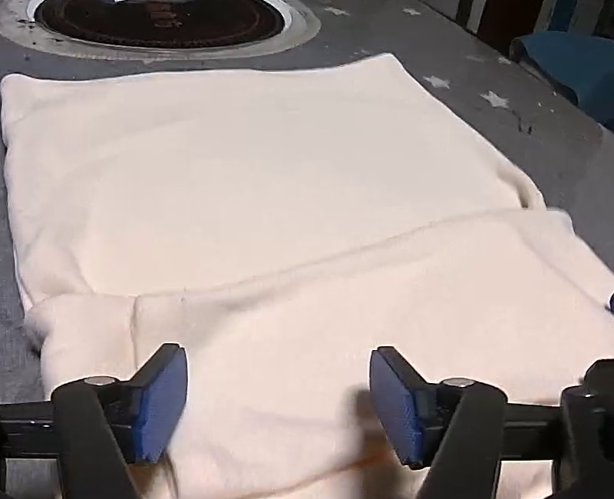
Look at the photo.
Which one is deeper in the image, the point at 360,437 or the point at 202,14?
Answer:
point at 202,14
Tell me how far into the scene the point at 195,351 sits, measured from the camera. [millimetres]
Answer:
177
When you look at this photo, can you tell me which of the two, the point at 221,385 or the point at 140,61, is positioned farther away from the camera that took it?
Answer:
point at 140,61
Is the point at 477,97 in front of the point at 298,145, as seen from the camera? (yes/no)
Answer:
No.
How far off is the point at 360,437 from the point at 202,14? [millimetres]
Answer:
454
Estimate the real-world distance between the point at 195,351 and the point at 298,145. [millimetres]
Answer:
168
